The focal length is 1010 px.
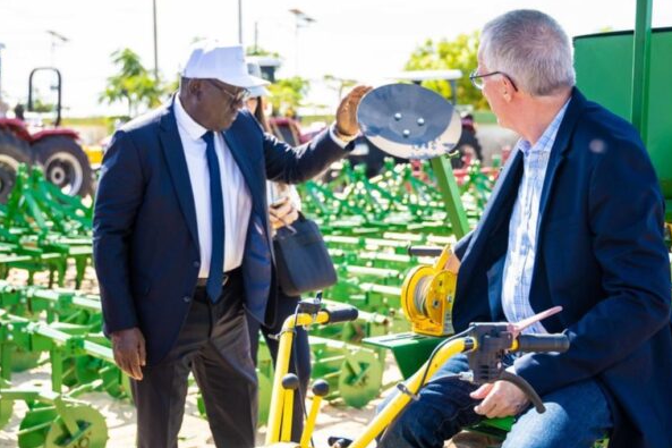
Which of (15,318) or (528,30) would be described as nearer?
(528,30)

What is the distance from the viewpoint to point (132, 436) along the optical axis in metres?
5.38

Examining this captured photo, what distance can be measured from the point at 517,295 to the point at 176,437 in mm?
1386

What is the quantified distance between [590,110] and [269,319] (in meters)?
1.66

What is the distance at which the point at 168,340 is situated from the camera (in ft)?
10.8

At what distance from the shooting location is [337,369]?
5.99 metres

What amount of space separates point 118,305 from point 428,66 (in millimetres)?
43686

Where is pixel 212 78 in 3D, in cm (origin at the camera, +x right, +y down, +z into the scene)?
(-40, -47, 328)

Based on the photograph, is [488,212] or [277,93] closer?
[488,212]

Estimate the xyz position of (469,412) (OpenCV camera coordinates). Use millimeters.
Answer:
(366, 515, 2762)

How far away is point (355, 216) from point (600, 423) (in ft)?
34.3

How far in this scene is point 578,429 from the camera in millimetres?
2412

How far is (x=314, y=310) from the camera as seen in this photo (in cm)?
270

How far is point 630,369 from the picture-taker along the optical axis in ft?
8.18

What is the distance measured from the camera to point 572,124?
2562mm

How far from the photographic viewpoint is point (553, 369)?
246 cm

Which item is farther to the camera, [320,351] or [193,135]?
[320,351]

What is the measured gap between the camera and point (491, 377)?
2.22 metres

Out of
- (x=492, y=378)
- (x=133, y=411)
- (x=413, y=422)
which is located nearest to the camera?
(x=492, y=378)

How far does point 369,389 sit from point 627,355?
3487mm

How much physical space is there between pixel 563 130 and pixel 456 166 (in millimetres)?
18544

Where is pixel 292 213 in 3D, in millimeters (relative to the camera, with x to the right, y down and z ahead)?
(-176, -42, 4125)

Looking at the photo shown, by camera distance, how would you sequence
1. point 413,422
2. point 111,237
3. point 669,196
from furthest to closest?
1. point 669,196
2. point 111,237
3. point 413,422
